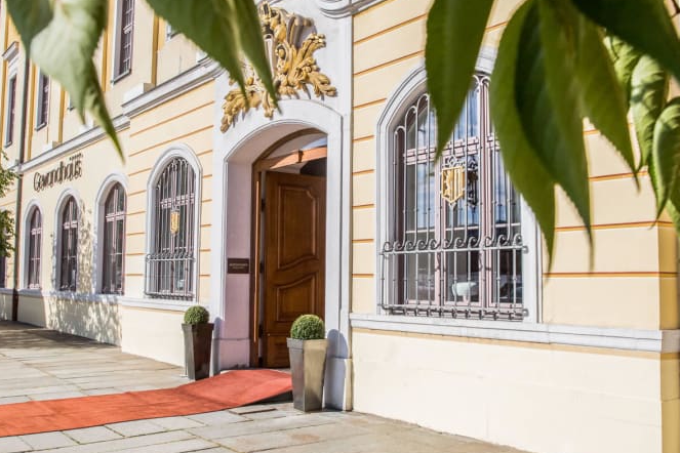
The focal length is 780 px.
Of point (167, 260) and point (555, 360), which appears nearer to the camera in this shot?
point (555, 360)

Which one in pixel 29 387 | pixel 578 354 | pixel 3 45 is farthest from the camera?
pixel 3 45

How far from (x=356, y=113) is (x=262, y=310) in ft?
10.0

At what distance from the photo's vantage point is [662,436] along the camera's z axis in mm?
4763

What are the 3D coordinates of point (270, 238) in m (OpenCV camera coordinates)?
(-0.84, 0.14, 9.46)

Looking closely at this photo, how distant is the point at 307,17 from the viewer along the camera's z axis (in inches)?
316

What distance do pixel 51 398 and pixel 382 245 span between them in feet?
12.5

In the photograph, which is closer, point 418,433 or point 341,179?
point 418,433

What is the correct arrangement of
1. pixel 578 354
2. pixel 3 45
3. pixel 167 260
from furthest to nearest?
pixel 3 45
pixel 167 260
pixel 578 354

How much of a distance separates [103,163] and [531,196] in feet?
47.8

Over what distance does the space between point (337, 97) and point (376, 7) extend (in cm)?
93

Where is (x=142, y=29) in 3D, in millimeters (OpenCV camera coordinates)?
(-3074, -3068, 12148)

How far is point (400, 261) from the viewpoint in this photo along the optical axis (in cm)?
696

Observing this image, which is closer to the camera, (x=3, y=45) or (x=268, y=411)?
(x=268, y=411)

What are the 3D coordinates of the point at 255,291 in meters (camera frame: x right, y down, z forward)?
(-1.00, 0.78, 9.38)

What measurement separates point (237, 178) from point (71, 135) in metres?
8.11

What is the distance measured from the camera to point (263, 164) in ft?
30.9

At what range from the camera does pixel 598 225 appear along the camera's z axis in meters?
5.21

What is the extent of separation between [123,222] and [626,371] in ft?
33.2

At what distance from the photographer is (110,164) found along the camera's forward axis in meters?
14.1

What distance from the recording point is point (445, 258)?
6.45 m

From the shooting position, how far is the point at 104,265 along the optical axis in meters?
14.3

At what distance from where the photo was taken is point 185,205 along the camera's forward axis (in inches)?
415
